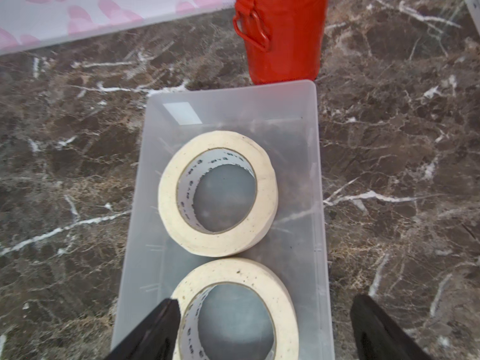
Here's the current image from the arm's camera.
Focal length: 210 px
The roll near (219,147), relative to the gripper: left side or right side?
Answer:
Left.
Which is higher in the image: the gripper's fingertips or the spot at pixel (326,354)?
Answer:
The gripper's fingertips.
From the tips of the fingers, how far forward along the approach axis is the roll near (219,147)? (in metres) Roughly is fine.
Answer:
Roughly 0.15 metres.
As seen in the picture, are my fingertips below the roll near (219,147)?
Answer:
Yes.
